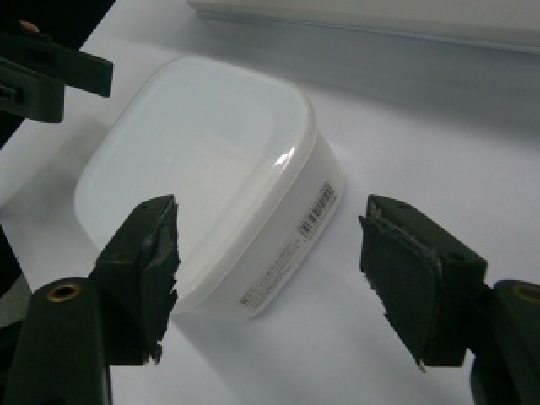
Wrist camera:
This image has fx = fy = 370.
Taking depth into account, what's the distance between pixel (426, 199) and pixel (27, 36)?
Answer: 258 mm
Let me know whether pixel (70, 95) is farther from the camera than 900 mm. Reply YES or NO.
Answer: NO
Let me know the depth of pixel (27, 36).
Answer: 224 mm
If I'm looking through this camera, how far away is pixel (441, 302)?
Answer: 72 mm
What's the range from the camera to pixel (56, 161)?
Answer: 358 mm
